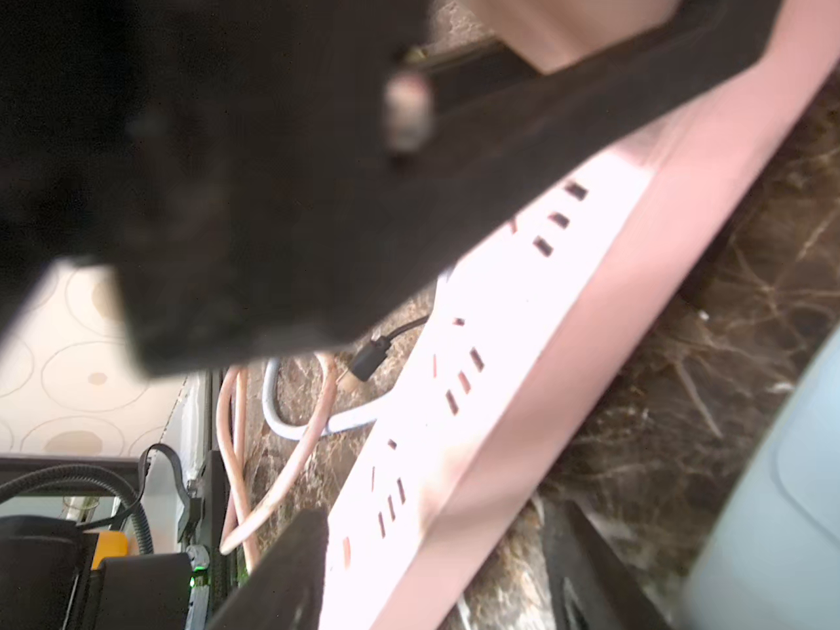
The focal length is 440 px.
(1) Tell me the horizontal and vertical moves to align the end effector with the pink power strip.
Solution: right: 0.023 m / up: 0.042 m
